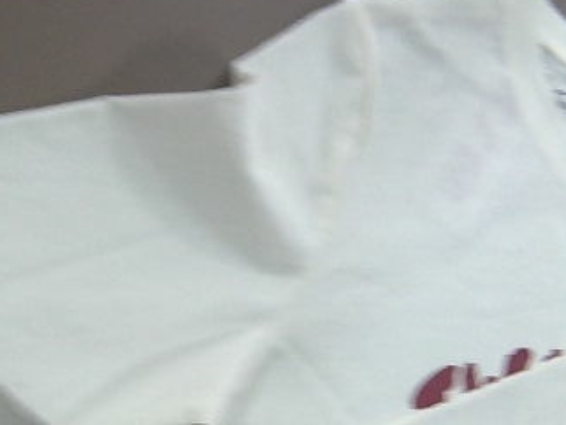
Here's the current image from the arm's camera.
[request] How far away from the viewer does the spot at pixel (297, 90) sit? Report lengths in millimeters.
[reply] 363
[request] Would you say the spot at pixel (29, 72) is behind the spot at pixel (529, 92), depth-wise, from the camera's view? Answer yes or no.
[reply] No.
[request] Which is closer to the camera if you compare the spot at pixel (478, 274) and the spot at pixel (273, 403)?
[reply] spot at pixel (273, 403)
